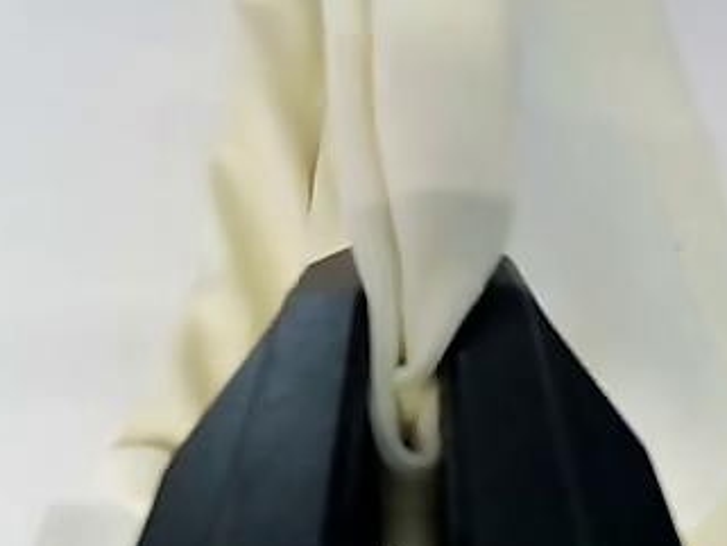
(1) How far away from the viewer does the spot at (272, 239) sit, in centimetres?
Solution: 16.7
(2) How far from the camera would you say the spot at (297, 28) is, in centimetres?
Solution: 20.0
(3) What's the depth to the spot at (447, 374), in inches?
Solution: 2.5
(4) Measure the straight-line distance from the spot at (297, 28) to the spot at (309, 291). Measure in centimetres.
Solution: 15.0
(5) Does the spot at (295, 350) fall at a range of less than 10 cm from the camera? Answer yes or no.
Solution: Yes
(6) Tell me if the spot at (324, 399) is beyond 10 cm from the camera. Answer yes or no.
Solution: No
